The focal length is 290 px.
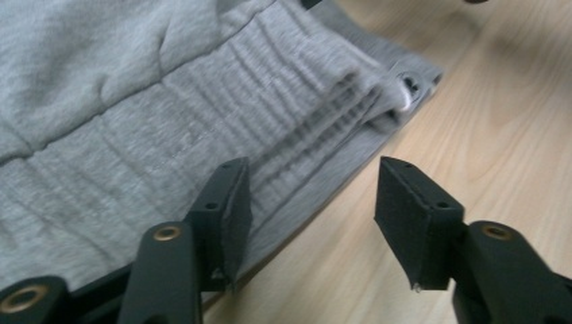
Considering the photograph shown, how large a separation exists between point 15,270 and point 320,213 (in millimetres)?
103

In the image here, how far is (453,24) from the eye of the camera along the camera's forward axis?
20.1 centimetres

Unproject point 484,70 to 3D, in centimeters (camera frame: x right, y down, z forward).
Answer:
(12.6, -5.8, 18.4)

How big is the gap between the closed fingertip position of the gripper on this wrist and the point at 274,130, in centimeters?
2.5

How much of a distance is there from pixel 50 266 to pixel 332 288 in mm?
94

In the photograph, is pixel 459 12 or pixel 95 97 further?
pixel 459 12

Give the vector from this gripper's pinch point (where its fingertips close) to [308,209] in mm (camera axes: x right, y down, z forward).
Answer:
(0, 13, 10)

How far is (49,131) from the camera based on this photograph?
0.106m

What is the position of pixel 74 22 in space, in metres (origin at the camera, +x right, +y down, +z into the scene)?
(-0.105, -0.070, 0.144)

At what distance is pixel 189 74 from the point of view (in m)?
0.124

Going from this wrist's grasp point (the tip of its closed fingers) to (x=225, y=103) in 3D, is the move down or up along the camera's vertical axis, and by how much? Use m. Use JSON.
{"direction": "up", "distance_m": 0.032}

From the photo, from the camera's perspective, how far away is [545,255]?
132 mm

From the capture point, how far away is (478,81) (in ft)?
0.586

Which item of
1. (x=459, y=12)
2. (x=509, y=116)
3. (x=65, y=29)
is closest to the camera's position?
(x=65, y=29)

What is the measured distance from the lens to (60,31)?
0.139m

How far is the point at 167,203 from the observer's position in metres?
0.097

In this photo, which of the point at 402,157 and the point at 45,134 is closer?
the point at 45,134

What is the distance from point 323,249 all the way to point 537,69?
7.62 inches

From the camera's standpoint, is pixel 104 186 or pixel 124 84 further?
pixel 124 84

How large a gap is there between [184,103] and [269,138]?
38 millimetres

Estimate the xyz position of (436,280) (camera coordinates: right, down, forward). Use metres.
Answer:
(0.038, 0.030, 0.074)

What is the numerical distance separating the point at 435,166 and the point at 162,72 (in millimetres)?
135

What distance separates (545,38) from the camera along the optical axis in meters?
0.209

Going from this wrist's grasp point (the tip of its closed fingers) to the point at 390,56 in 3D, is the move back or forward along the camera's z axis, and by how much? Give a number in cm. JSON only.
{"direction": "forward", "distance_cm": 6.2}

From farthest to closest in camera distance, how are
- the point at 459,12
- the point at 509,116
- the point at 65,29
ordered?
the point at 459,12 > the point at 509,116 > the point at 65,29

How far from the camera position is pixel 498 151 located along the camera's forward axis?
0.155m

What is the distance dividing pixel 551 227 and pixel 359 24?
150 mm
